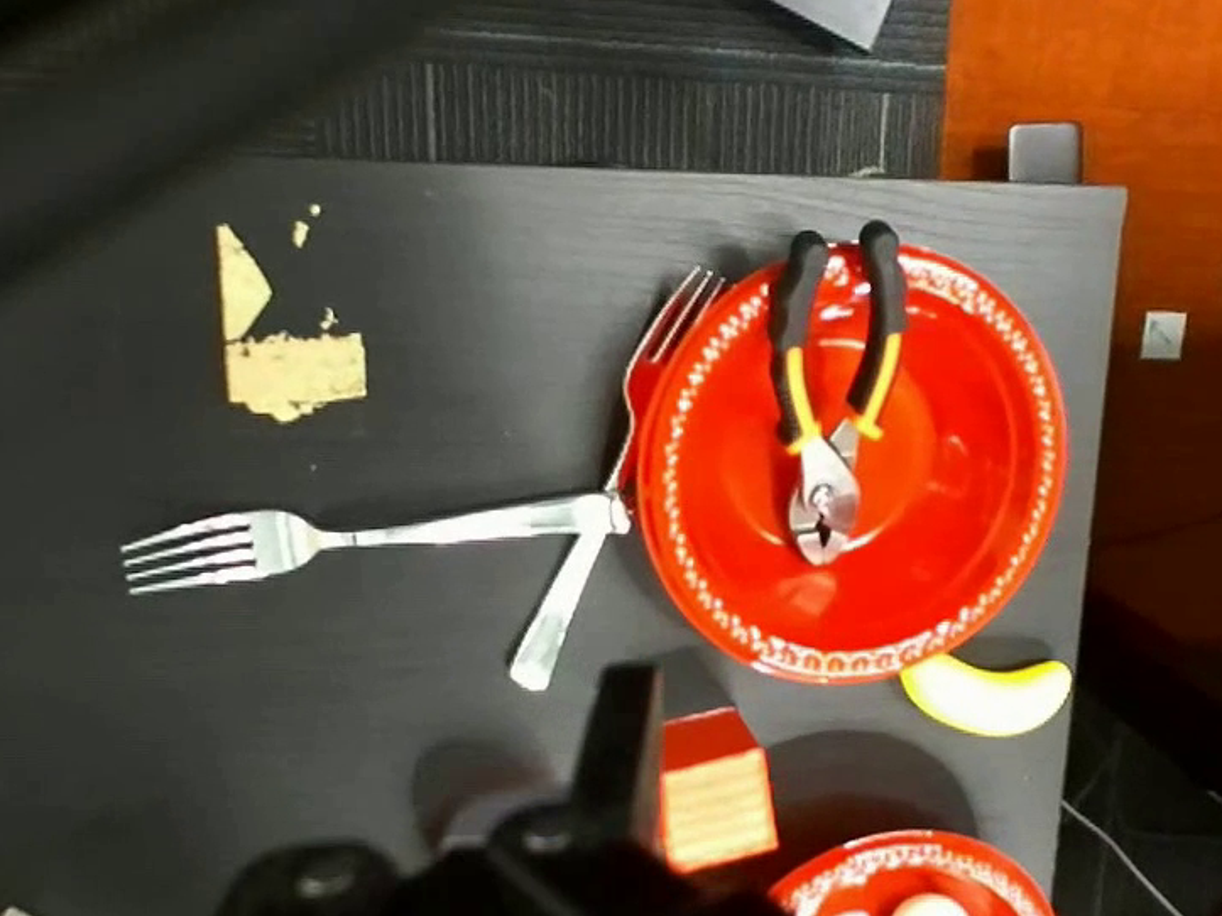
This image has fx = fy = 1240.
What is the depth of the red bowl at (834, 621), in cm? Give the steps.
True size ~ 18.0 cm
Edge pixels: (637, 499), (1066, 439)
Size in the image = sqrt((1066 - 637)**2 + (499 - 439)**2) = 433 px
Depth = focal length * true size / size in the image = 1240 * 18.0 / 433 = 51.5 cm
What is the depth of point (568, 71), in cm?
119.6
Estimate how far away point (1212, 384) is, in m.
1.492
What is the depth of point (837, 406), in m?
0.530
